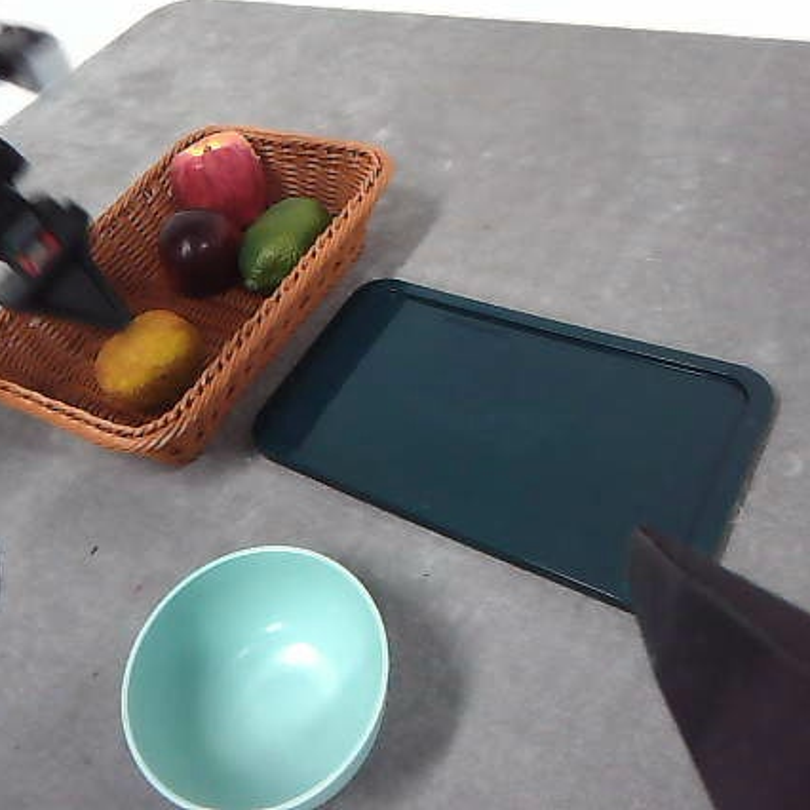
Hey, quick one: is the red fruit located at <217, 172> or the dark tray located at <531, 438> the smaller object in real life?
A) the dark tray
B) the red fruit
B
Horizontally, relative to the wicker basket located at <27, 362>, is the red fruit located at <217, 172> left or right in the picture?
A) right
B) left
A
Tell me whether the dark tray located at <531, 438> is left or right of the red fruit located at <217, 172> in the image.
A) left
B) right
B
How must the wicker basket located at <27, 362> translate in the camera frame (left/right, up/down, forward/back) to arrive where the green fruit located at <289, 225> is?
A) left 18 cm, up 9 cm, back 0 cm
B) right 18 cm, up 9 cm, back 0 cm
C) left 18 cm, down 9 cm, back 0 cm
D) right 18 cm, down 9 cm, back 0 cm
B
